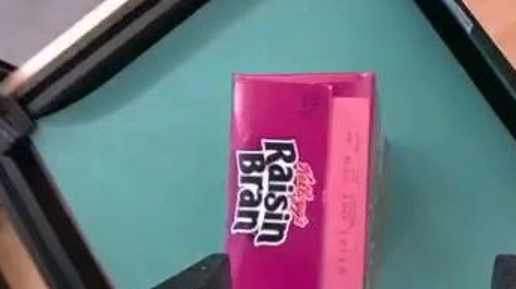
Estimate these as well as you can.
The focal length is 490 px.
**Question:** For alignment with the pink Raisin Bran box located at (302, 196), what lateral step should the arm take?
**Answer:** 1.5 centimeters to the left, approximately.

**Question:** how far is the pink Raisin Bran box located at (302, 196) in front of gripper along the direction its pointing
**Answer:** 3.0 centimeters from the fingertips.

